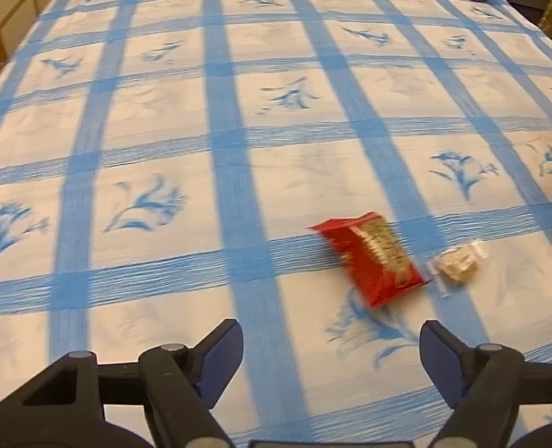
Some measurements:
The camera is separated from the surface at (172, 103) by 35.4 cm.
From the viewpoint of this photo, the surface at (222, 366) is 11.7 cm away.
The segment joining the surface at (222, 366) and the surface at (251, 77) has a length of 31.8 cm.
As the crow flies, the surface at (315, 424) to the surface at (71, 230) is 19.9 cm.
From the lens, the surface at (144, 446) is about 6.0 cm away.
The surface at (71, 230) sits 26.8 cm from the camera.
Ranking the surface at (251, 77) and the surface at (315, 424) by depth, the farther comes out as the surface at (251, 77).
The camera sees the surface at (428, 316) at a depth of 23.5 cm.
